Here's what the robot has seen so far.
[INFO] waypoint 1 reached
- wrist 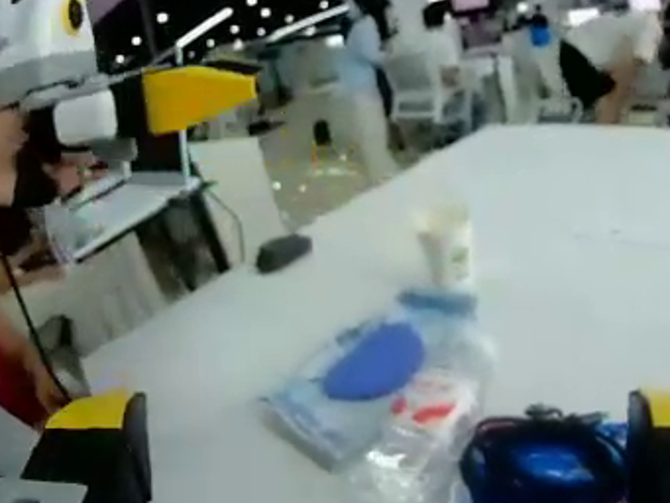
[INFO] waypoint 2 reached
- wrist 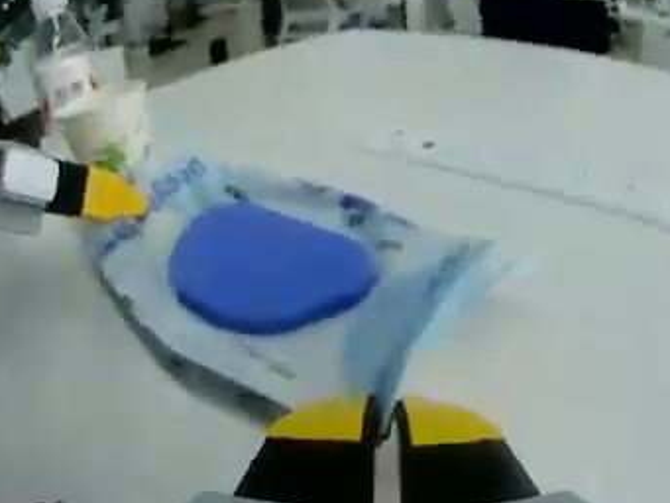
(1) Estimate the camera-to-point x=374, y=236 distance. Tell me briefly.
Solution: About 20 cm from the camera.
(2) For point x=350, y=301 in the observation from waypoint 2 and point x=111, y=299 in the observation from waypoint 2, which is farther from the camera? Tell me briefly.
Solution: My answer is point x=111, y=299 in the observation from waypoint 2.
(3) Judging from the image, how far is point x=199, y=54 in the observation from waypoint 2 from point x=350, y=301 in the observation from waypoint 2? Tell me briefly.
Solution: roughly 507 cm
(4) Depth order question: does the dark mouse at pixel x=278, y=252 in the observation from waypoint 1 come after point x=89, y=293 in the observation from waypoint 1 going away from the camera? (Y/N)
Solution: N
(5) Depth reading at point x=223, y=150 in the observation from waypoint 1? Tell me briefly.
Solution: Looks like 203 cm.
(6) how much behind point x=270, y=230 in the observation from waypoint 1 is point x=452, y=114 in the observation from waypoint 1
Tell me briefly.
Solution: Around 69 cm deeper.
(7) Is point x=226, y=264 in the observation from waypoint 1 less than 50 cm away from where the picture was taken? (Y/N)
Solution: N
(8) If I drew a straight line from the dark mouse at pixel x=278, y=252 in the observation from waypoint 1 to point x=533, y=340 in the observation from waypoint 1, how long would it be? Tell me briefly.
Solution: Best guess: 41 cm.
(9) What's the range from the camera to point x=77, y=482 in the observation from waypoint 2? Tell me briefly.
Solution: Around 11 cm.
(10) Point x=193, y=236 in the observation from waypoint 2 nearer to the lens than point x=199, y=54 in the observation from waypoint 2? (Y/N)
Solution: Y
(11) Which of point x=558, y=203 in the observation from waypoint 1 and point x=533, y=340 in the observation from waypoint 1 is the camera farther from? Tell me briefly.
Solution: Point x=558, y=203 in the observation from waypoint 1, it's more distant.
